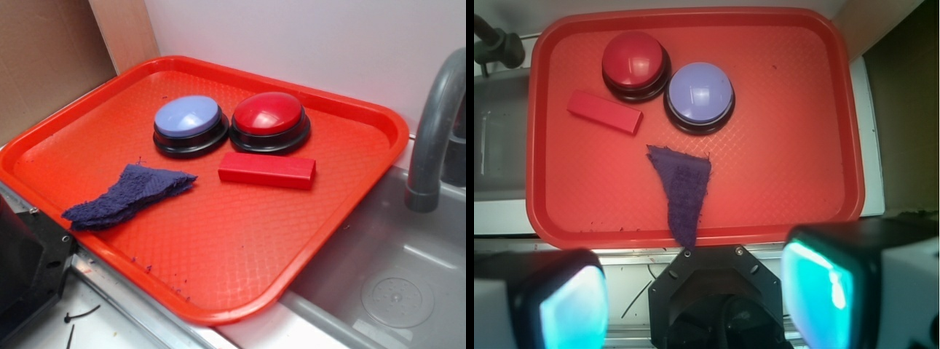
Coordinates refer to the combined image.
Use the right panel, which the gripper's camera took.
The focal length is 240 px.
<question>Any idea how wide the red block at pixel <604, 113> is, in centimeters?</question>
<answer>~3.0 cm.</answer>
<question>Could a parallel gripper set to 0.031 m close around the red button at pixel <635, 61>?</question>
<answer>No.</answer>
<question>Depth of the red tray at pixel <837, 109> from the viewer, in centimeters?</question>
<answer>~30.8 cm.</answer>
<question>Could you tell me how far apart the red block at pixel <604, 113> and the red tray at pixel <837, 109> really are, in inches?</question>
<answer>~11.8 in.</answer>
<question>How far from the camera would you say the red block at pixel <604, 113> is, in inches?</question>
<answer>~11.4 in.</answer>
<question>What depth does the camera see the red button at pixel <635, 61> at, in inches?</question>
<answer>~10.8 in.</answer>
